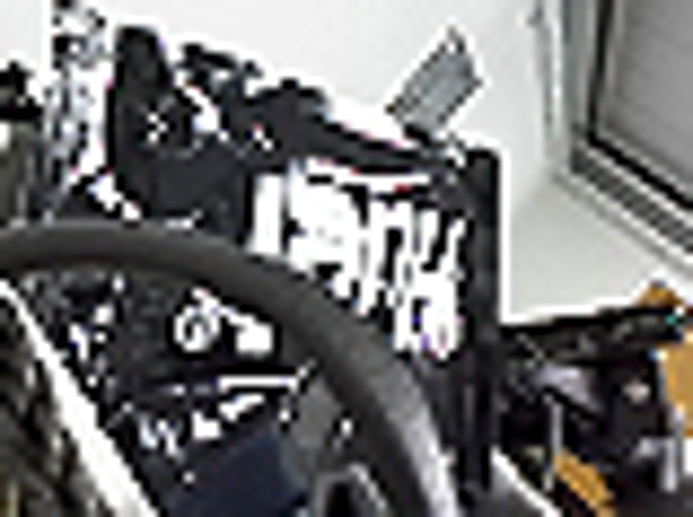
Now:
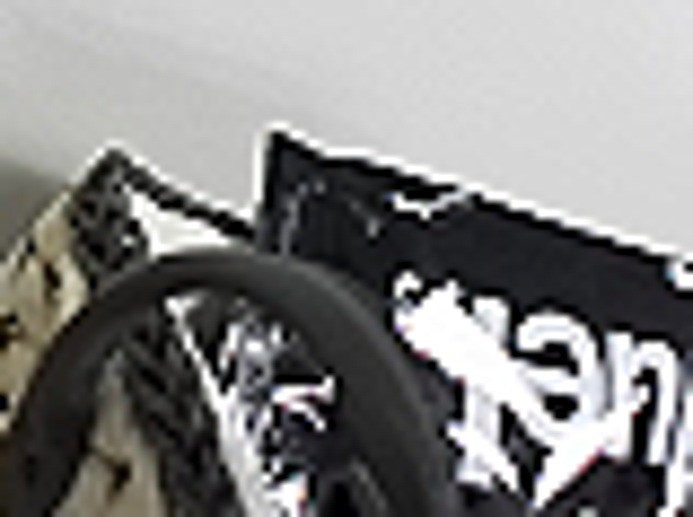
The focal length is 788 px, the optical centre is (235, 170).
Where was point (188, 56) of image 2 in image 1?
out of view
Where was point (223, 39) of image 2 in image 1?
out of view
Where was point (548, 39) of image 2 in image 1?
out of view
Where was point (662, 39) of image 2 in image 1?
out of view
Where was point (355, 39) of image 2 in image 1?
out of view
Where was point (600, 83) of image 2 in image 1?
out of view
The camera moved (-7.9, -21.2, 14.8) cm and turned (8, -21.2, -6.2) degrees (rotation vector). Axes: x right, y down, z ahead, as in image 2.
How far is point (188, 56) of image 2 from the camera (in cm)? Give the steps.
Same point in image 1: out of view, so can't triangulate
Estimated depth ≈ 40.6 cm
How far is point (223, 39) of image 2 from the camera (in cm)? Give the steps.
Same point in image 1: out of view, so can't triangulate
Estimated depth ≈ 40.9 cm
